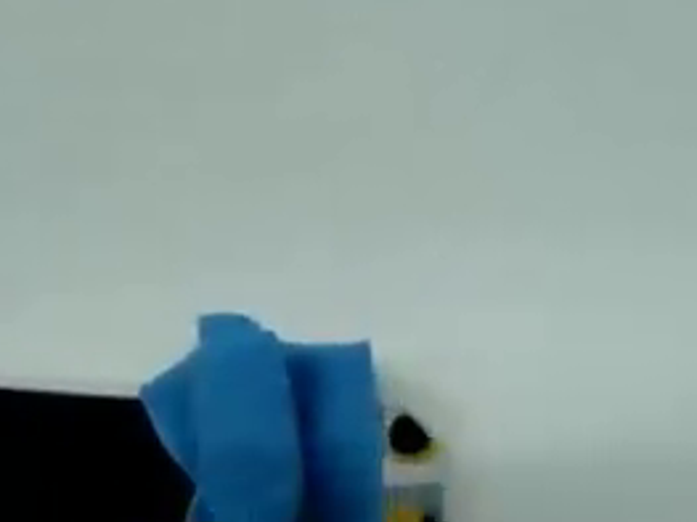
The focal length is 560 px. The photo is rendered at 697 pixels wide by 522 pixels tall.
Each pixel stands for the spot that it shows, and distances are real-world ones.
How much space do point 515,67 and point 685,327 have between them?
92 millimetres

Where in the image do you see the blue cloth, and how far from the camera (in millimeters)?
(268,427), 107 millimeters

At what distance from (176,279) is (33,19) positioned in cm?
15.0

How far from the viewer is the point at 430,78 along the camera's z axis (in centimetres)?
16.6

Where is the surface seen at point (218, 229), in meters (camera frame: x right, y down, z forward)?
(-0.037, -0.009, 0.159)

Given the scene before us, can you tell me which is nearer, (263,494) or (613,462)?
(263,494)

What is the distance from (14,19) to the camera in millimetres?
204

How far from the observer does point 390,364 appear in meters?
0.142

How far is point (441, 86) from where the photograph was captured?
0.165 m

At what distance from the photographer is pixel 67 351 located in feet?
0.501

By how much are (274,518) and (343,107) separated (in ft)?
0.387

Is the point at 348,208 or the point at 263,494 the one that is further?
the point at 348,208

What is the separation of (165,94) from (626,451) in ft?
0.585

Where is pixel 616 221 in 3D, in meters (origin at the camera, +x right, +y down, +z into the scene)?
(0.077, -0.012, 0.146)

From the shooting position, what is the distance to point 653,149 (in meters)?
0.151

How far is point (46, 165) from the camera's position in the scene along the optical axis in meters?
0.175

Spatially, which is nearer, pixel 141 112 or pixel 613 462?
pixel 613 462

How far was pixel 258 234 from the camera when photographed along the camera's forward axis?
157 mm
